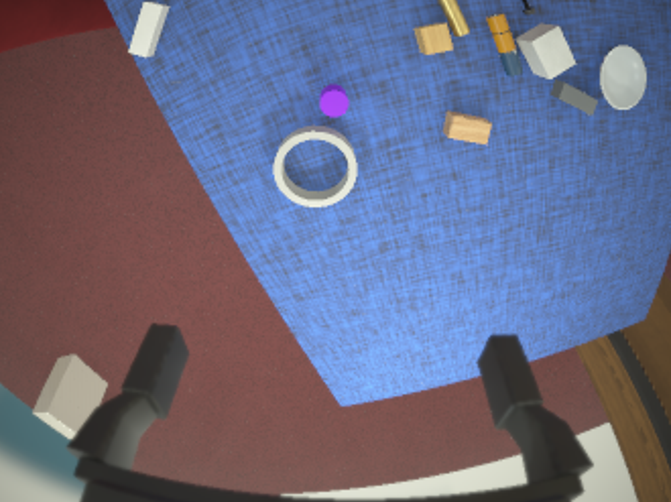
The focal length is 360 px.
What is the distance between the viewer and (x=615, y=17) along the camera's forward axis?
277mm

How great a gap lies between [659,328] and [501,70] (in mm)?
1673

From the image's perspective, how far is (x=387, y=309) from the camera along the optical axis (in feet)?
1.831

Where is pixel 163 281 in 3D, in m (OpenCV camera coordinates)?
(-0.878, 0.145, 1.666)

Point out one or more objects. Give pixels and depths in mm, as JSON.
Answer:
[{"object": "cylinder", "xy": [334, 100], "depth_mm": 331}, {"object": "block", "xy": [434, 39], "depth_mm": 301}, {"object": "battery", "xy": [450, 7], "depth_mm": 287}]

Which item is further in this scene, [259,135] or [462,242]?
[462,242]

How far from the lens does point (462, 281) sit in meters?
0.526

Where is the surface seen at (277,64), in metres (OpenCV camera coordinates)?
(-0.060, -0.200, 0.339)

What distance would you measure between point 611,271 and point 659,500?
4.704 ft

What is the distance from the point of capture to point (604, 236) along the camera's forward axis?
47.5 centimetres

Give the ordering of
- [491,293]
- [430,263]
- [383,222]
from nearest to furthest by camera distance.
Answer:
[383,222]
[430,263]
[491,293]

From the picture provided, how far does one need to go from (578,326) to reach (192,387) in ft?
7.869

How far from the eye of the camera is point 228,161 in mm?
404

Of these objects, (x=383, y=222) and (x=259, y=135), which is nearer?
(x=259, y=135)

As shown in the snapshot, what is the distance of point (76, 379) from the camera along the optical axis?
1.994 metres

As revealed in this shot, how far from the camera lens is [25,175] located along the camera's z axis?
1244 mm

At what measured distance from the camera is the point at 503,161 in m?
0.408

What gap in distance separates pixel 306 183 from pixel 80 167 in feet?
4.614
